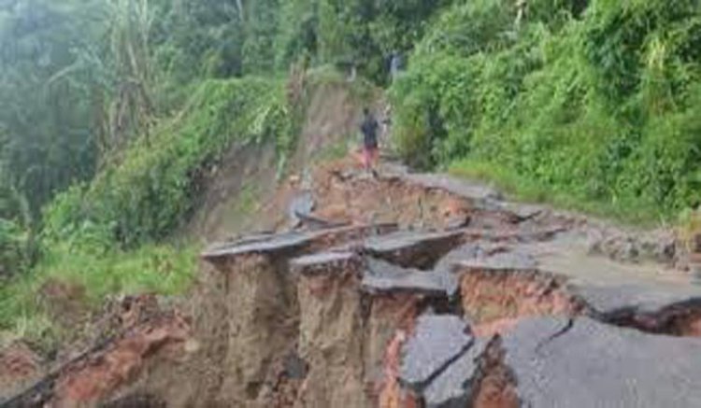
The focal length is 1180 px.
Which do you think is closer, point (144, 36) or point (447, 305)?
point (447, 305)

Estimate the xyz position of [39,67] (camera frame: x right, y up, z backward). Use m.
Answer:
(-8.54, 3.75, -32.38)

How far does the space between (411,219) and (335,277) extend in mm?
5490

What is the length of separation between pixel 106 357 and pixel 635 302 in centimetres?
746

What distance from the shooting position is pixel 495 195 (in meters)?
13.5

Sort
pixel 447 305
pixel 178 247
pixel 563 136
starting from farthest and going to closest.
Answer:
pixel 178 247 > pixel 563 136 > pixel 447 305

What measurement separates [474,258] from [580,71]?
621cm

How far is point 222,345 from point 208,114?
57.9ft

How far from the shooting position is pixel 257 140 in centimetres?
2775

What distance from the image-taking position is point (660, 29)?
40.1 feet

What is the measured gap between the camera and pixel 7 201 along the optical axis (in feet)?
97.3

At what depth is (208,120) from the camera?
93.1 feet

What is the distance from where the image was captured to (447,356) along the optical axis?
5.36 meters

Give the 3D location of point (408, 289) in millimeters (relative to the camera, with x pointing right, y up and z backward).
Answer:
(371, -546, -7480)

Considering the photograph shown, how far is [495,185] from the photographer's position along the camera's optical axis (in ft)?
47.6

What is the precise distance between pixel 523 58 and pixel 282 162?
10197 mm

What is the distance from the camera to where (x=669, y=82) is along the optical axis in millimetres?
12164

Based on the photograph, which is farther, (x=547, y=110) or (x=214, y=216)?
(x=214, y=216)

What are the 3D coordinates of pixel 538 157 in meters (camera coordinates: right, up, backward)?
(2.39, 0.59, -14.95)

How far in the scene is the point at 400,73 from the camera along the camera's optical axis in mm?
21781

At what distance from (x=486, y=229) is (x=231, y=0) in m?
26.0

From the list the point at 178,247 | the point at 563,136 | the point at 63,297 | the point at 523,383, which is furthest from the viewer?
the point at 178,247
